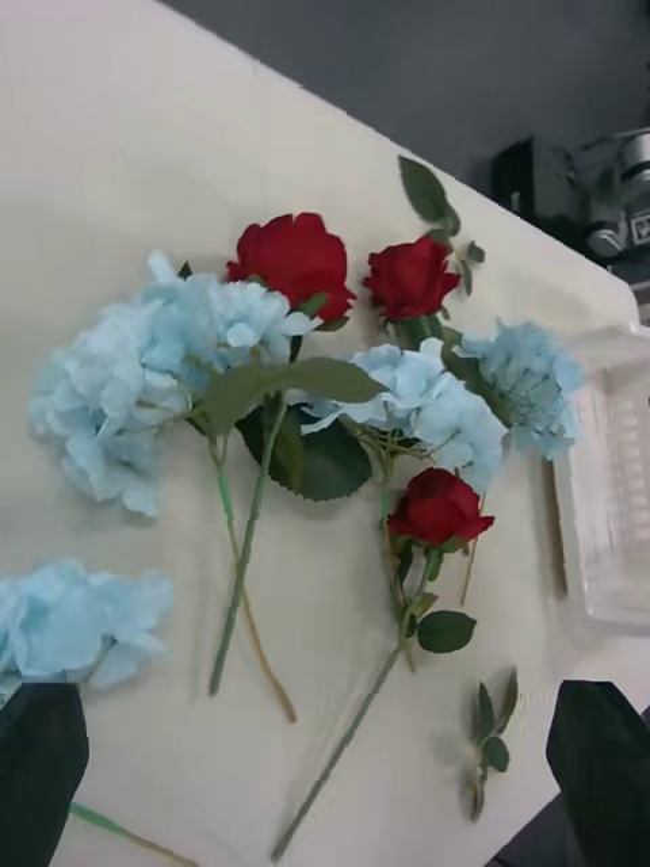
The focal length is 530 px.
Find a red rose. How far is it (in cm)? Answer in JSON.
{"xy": [301, 258], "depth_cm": 33.3}
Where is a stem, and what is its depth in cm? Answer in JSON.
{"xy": [249, 534], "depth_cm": 34.5}
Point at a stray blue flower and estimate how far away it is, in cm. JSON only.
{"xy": [420, 396], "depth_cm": 37.4}
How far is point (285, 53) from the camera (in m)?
1.52
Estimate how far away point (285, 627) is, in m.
0.38
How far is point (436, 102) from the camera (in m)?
2.03
